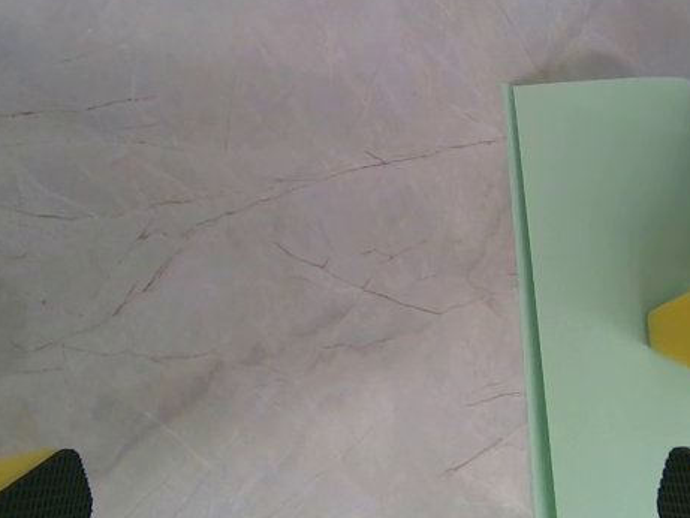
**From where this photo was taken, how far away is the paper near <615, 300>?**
That's 23.5cm.

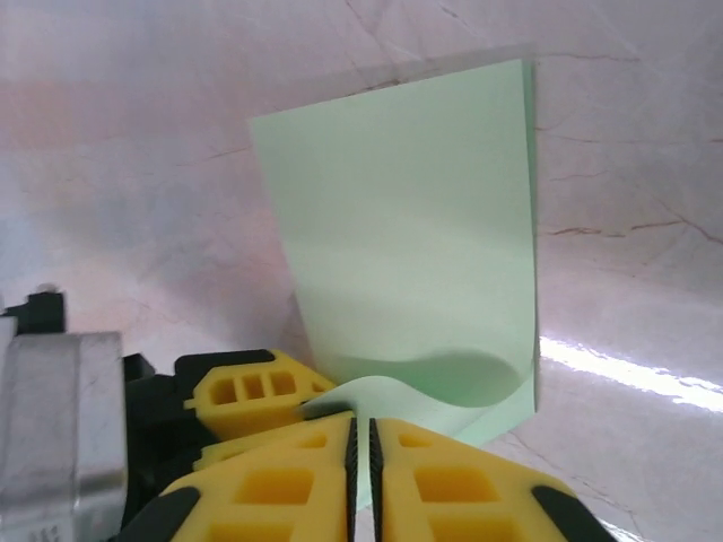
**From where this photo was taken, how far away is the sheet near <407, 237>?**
That's 14.6cm.

